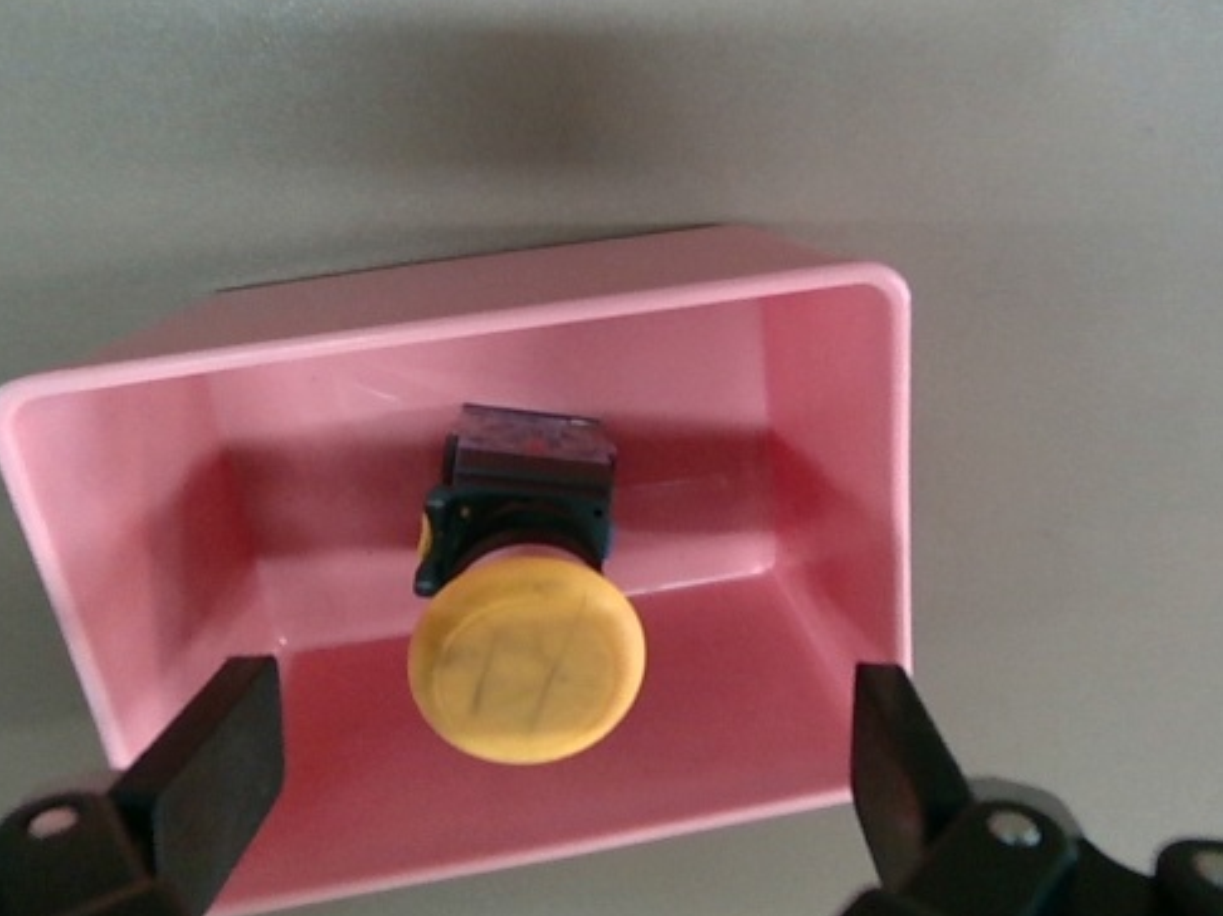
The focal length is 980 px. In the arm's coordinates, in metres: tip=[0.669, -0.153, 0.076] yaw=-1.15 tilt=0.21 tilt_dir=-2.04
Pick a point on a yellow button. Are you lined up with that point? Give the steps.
Yellow button: pixel (529, 642)
Spot straight below the gripper: (576, 688)
Gap right in the image ≈ -0.007 m
Gap up in the image ≈ 0.012 m
Image right, in the arm's axes = (cos(yaw), sin(yaw)) = (cos(-1.15), sin(-1.15)) = (0.408, -0.913)
Image up, in the arm's axes = (-sin(yaw), cos(yaw)) = (0.913, 0.408)
Move = gap right × image right + gap up × image up = -0.007 × (0.408, -0.913) + 0.012 × (0.913, 0.408) = (0.008, 0.011) m
New position = tip + move = (0.669, -0.153) + (0.008, 0.011) = (0.677, -0.142) m
Length of the move = √(0.008² + 0.011²) = 0.014 m
Lined up (within 0.02 m)? 0.014 < 0.02, so yes
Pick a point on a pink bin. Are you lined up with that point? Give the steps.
Pink bin: pixel (217, 481)
Spot straight below the gripper: (576, 688)
Gap right in the image ≈ -0.073 m
Gap up in the image ≈ 0.013 m
Image right, in the arm's axes = (cos(yaw), sin(yaw)) = (cos(-1.15), sin(-1.15)) = (0.408, -0.913)
Image up, in the arm's axes = (-sin(yaw), cos(yaw)) = (0.913, 0.408)
Move = gap right × image right + gap up × image up = -0.073 × (0.408, -0.913) + 0.013 × (0.913, 0.408) = (-0.018, 0.072) m
New position = tip + move = (0.669, -0.153) + (-0.018, 0.072) = (0.651, -0.081) m
Length of the move = √((-0.018)² + 0.072²) = 0.074 m
Lined up (within 0.02 m)? 0.074 ≥ 0.02, so no
